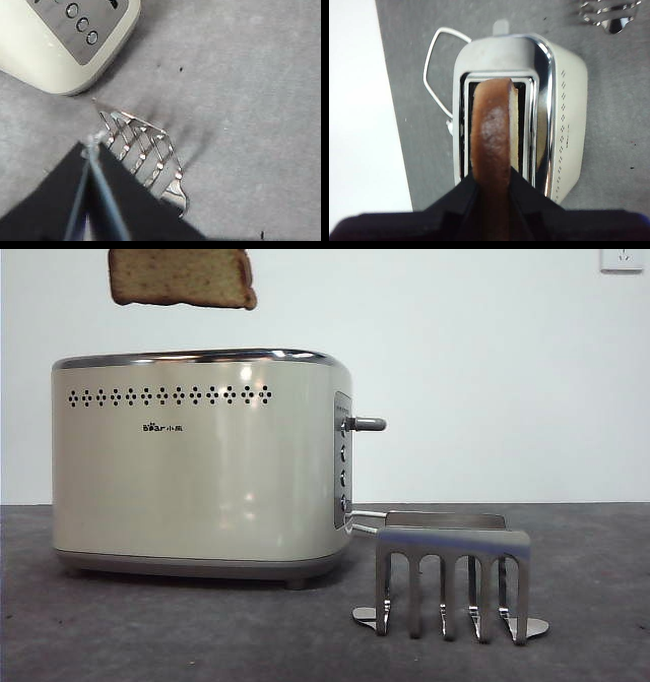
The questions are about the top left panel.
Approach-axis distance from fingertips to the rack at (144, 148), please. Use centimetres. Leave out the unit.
23.5
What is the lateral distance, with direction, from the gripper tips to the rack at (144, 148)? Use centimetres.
right 4.3
